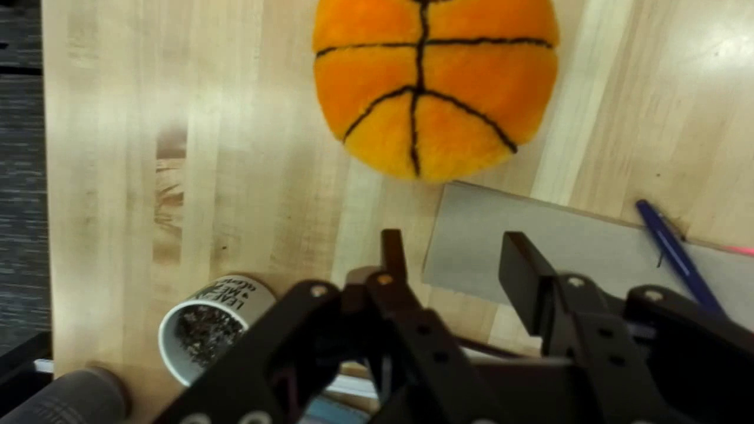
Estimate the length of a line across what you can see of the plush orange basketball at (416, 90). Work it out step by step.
Actual size ≈ 12.1 cm
Endpoints: (317, 90), (551, 90)
Size in the image = 551 − 317 = 234 px
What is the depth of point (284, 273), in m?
0.354
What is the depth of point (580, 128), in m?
0.286
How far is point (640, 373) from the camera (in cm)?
8.3
